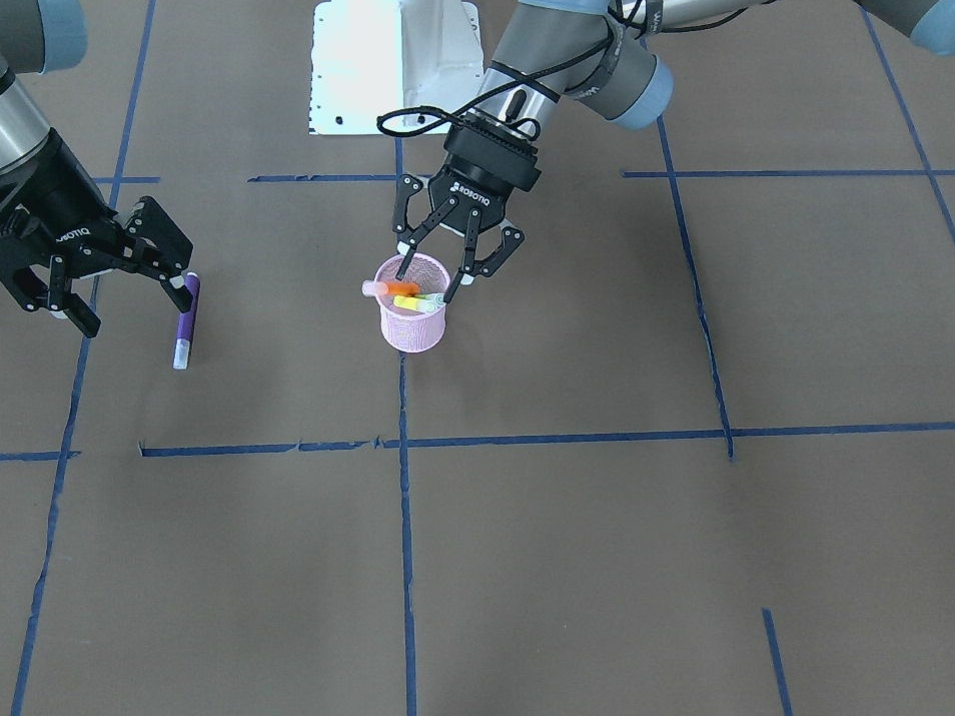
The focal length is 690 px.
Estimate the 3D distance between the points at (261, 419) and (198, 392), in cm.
8.6
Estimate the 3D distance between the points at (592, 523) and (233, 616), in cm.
41.4
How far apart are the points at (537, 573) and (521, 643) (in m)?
0.076
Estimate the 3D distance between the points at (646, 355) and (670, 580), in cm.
27.9
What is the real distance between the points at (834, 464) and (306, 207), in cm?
76.3
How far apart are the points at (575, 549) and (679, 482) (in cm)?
15.5
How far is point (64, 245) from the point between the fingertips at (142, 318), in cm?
9.5
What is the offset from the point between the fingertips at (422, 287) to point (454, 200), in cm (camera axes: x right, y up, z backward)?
3.4, 8.1, 4.7
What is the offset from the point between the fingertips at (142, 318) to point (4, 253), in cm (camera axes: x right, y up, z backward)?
-1.2, 3.1, 17.3
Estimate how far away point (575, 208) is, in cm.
98.7
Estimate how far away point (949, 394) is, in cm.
89.0
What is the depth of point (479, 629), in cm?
75.1
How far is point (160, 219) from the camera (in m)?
0.553
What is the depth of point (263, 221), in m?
0.958
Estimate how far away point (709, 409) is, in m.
0.875
